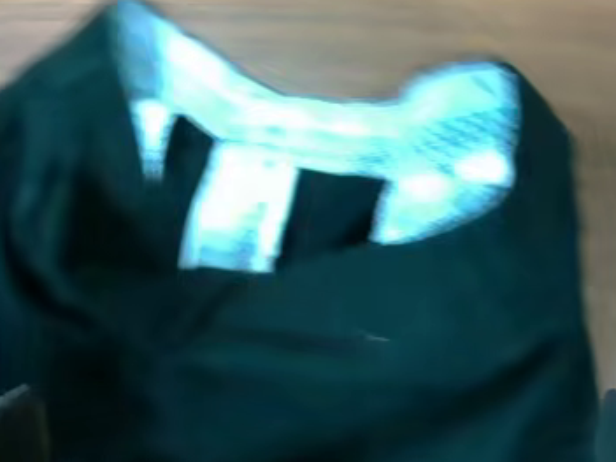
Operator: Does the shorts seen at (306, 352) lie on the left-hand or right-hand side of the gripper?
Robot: Left.
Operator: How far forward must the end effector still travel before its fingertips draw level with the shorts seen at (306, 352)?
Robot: 17.5 cm.
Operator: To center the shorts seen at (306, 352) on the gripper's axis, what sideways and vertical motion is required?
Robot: 1.8 cm to the left / 12.8 cm down.
